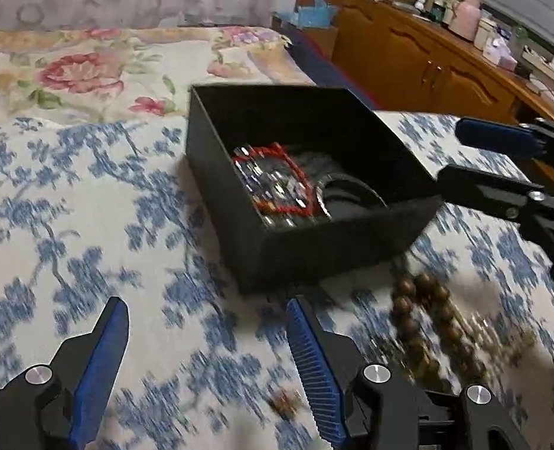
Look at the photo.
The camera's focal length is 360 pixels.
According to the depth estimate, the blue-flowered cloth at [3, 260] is 6.3 in from the camera.
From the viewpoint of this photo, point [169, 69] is 37.9 in away.
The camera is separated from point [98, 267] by 7.0 in.
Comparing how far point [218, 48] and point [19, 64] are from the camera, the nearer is point [19, 64].
